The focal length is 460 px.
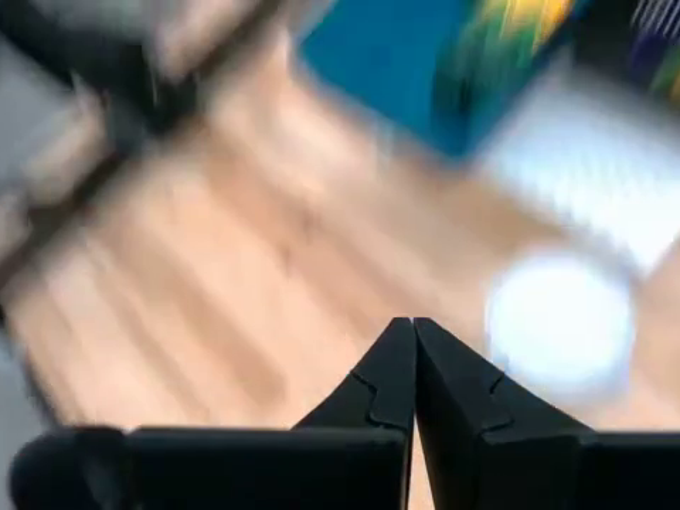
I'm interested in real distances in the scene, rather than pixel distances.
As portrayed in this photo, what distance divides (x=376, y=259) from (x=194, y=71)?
43.5 centimetres

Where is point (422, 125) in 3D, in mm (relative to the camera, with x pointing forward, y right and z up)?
(410, 75, 116)

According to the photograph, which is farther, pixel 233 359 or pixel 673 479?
pixel 233 359

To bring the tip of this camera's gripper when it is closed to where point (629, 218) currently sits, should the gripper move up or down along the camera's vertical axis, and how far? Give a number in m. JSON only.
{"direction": "up", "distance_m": 0.046}

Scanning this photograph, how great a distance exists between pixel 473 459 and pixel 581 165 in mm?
360

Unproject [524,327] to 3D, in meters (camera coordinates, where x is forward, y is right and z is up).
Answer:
(0.300, 0.124, -0.049)

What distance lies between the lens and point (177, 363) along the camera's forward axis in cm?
56.9

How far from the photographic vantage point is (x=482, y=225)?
0.511m

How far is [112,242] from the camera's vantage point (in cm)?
67.0

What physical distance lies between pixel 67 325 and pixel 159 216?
190mm

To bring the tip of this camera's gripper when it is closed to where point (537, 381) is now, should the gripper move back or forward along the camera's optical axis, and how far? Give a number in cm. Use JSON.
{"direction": "forward", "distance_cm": 17.8}

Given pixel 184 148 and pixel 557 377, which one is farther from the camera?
pixel 184 148

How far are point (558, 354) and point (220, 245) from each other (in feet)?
1.462

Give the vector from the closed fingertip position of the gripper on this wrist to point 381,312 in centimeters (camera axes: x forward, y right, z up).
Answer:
(40.5, 3.0, -4.5)

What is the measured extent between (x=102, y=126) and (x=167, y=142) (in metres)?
0.129

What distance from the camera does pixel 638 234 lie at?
0.327m

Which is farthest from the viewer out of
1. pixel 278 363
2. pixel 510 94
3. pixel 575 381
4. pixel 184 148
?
pixel 184 148

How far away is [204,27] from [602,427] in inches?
30.92

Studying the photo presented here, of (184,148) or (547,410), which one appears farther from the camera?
(184,148)

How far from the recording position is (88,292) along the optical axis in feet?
2.138

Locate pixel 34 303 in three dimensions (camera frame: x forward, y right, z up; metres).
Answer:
(0.675, -0.430, -0.069)

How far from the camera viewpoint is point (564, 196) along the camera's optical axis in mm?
353

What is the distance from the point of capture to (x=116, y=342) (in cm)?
60.8

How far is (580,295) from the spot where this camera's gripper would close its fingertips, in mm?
234

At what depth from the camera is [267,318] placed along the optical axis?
0.553m

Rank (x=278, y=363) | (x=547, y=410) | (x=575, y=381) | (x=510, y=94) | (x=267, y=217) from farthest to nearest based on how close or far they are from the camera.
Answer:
(x=267, y=217)
(x=278, y=363)
(x=510, y=94)
(x=575, y=381)
(x=547, y=410)

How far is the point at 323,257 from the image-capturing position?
55.9cm
